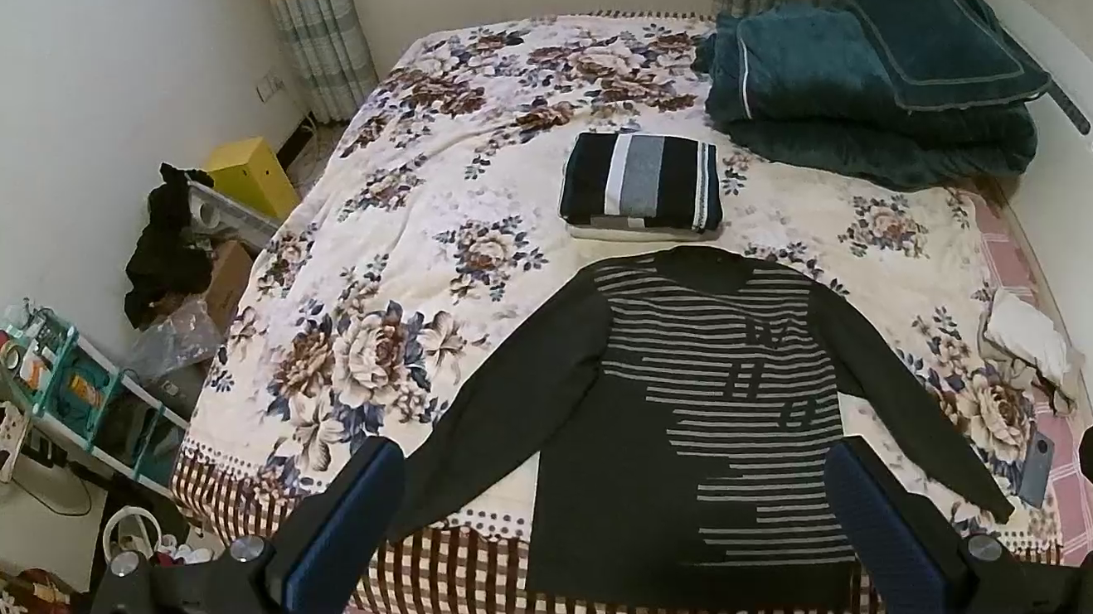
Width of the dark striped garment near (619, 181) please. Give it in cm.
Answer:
18.3cm
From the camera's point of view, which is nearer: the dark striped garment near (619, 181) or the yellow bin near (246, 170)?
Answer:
The dark striped garment
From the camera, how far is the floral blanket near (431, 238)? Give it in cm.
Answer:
62.4cm
